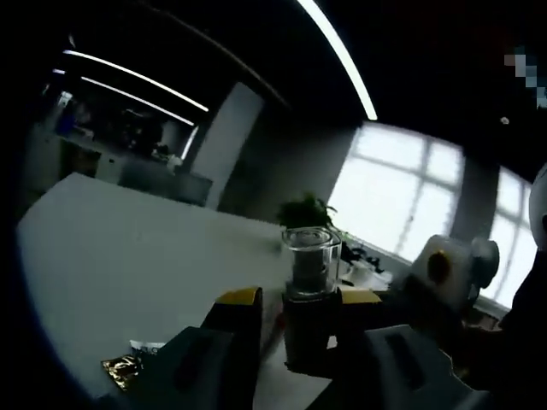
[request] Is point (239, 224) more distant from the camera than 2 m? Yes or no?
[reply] No.
